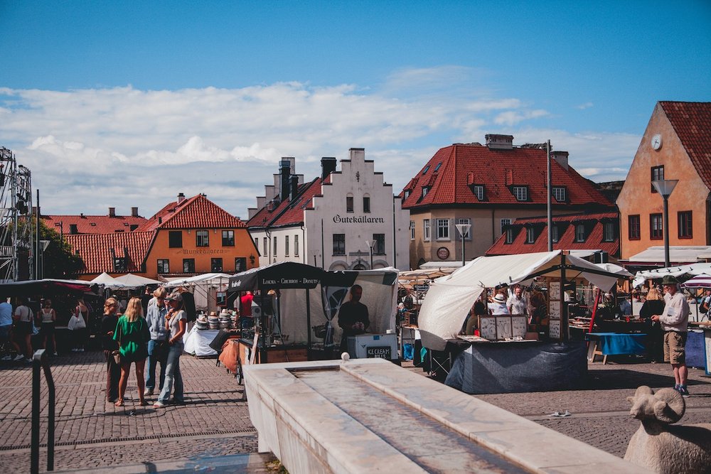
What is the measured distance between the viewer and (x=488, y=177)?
6575 cm

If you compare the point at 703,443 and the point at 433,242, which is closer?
the point at 703,443

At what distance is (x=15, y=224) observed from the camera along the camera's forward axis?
1342 inches

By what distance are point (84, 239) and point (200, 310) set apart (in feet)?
135

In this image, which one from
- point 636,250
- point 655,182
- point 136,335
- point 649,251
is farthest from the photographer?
point 636,250

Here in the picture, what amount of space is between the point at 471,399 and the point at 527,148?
65271 millimetres

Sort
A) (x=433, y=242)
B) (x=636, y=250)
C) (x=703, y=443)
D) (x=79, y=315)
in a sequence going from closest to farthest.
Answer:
1. (x=703, y=443)
2. (x=79, y=315)
3. (x=636, y=250)
4. (x=433, y=242)

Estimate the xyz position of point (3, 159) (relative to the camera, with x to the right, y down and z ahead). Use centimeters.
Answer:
(-1442, -317, 3316)

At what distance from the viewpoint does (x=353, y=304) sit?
15.6 m

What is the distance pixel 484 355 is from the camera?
14492mm

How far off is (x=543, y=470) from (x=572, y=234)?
5045 cm

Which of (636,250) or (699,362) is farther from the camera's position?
(636,250)

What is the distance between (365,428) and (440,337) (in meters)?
9.88

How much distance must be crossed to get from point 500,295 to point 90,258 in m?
58.4

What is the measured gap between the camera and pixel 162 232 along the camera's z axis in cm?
6812

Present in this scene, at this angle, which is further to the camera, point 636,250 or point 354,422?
point 636,250

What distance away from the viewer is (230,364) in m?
17.0

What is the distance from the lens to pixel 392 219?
66188mm

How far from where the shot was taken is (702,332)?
17.0 metres

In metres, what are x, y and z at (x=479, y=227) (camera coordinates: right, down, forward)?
(9.80, -0.73, 64.00)

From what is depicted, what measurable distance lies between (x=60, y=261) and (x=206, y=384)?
49729mm

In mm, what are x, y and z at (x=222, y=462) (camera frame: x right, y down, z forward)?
(-1203, 2052, 7352)

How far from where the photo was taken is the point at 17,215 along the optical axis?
3484 cm
